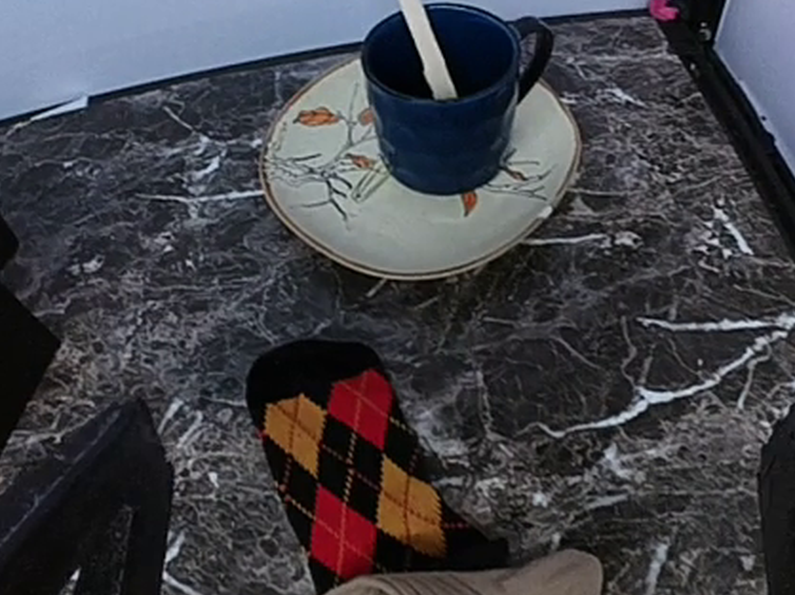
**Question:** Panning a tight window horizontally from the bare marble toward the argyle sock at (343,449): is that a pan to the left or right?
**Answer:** left

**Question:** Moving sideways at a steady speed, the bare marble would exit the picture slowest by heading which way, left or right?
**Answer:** left

